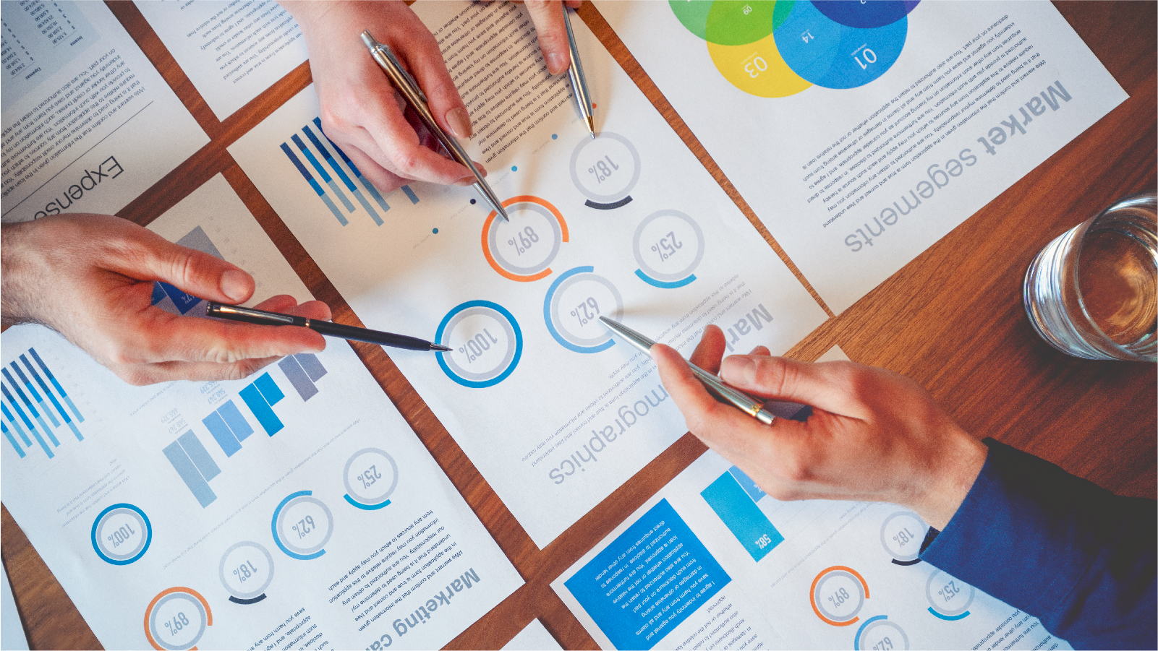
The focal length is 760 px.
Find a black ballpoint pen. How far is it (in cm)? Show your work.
Pixel: (321, 327)
Edges: (205, 309), (448, 348)
Size in pixels = sqrt((448 - 205)^2 + (348 - 309)^2) = 246 px
Real size: about 13.1 cm
Distance from the camera = focal length * real size / size in pixels = 760 * 13.1 / 246 = 40.5 cm
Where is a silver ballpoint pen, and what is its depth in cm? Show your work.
Pixel: (425, 115)
Edges: (365, 32), (508, 219)
Size in pixels = sqrt((508 - 365)^2 + (219 - 32)^2) = 235 px
Real size: about 13.0 cm
Distance from the camera = focal length * real size / size in pixels = 760 * 13.0 / 235 = 42.0 cm
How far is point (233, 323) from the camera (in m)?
0.409
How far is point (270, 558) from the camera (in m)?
0.442
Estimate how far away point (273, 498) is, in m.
0.445
